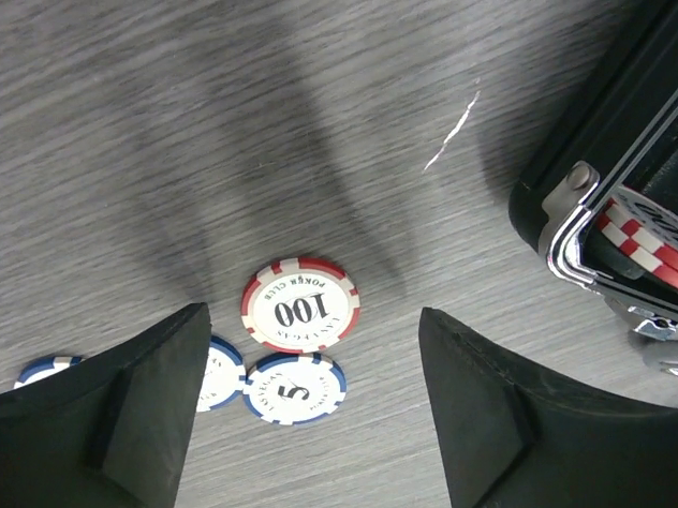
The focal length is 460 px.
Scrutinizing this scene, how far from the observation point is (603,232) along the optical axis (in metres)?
0.114

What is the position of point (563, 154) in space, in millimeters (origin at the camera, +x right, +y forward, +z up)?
(56, 118, 25)

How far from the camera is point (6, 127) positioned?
0.370 ft

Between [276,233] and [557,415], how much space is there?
9.5cm

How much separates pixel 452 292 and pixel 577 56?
8.0cm

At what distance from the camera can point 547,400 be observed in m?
0.072

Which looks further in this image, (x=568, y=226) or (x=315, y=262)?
(x=315, y=262)

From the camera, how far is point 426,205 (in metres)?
0.142

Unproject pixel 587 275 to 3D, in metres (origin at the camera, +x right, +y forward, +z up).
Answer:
(0.063, 0.120, -0.006)

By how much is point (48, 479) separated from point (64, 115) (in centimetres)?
8.9

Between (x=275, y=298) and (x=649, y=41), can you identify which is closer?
(x=649, y=41)

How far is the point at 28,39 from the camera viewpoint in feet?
0.336

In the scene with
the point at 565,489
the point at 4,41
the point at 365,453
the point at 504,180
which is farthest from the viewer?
the point at 365,453

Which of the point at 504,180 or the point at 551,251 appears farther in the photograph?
the point at 504,180

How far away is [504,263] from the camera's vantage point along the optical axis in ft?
0.523

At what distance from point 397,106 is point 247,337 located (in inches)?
3.65

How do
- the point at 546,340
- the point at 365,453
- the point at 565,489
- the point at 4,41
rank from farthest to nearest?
the point at 365,453 > the point at 546,340 > the point at 4,41 > the point at 565,489

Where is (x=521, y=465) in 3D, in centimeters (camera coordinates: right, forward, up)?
(2.9, 7.5, -3.4)

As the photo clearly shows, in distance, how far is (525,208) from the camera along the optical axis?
0.410 feet

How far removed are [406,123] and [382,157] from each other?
0.011 metres

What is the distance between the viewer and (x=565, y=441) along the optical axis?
0.062m

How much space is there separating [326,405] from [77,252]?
0.355ft

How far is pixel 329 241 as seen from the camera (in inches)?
5.71
